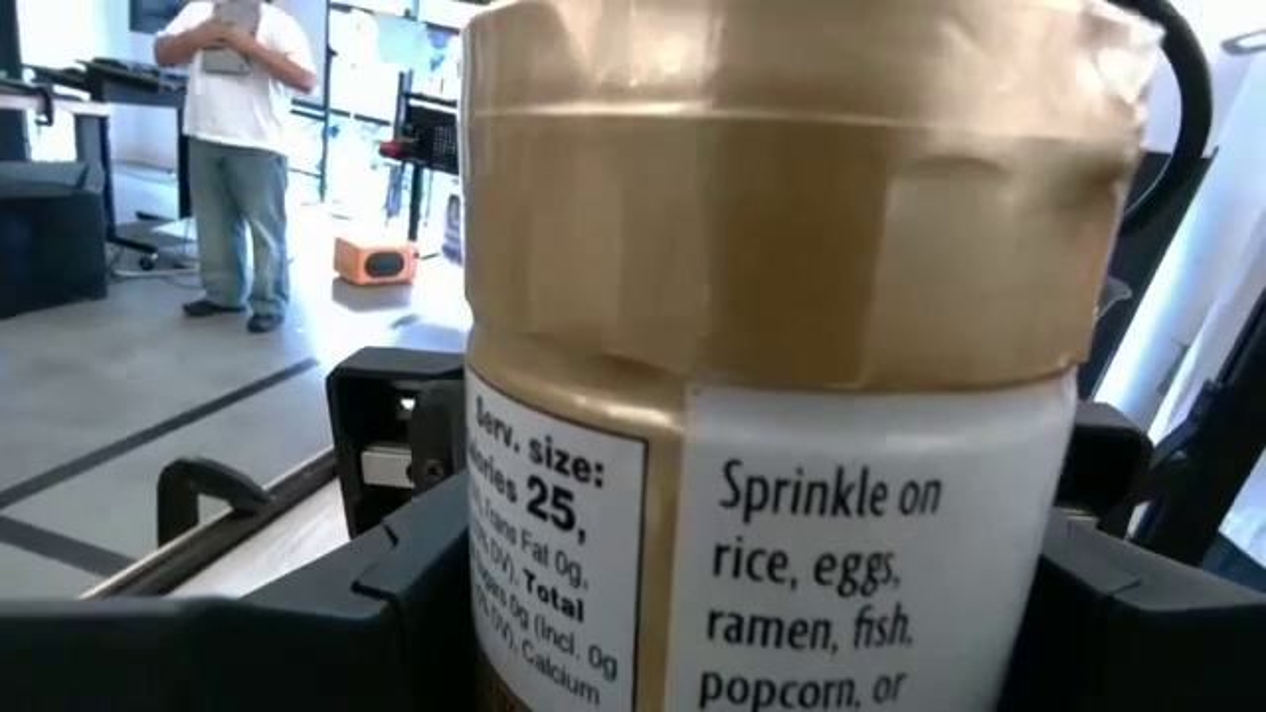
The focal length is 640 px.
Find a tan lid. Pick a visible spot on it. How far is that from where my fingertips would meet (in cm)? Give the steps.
Where the fingertips would meet: pixel (698, 473), depth ≈ 11.0 cm
Tan lid: pixel (798, 184), depth ≈ 4.5 cm
Forward = object depth - fingertip depth = 4.5 - 11.0 = -6.5 cm
Right of the fingertips ≈ 0.1 cm
Down from the fingertips ≈ -3.2 cm
Total distance = √(forward² + right² + down²) = √((-6.5)² + 0.1² + (-3.2)²) = 7.2 cm
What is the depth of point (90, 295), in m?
3.03
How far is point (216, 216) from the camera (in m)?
2.91
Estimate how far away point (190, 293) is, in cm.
333.5
